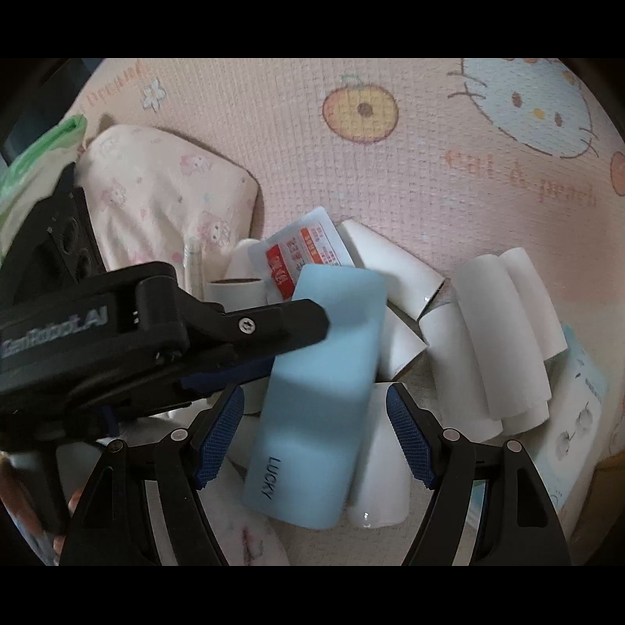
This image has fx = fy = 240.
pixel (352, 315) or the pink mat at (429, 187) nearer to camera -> pixel (352, 315)
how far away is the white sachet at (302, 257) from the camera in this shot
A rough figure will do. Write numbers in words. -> seven inches
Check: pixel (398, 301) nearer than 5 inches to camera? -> no
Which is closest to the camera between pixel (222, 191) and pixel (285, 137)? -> pixel (285, 137)
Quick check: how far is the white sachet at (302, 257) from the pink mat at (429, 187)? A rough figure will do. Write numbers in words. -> five inches
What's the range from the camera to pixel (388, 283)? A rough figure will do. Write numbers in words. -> seven inches
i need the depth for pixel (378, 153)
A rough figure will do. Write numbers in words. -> seven inches
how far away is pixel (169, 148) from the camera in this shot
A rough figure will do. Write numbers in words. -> eight inches
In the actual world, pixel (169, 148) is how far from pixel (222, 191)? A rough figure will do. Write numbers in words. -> four inches
